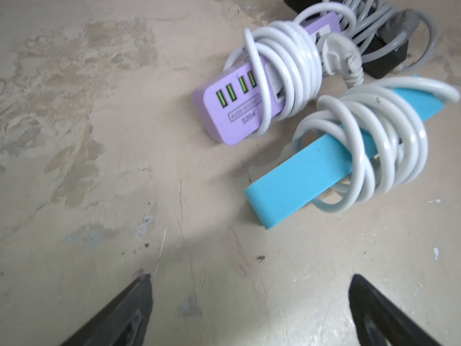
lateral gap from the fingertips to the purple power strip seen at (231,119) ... left: 1.6 centimetres
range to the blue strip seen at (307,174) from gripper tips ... 7.5 centimetres
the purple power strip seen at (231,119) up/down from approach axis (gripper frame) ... up: 4.5 centimetres
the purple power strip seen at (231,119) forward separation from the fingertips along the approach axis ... 9.9 centimetres
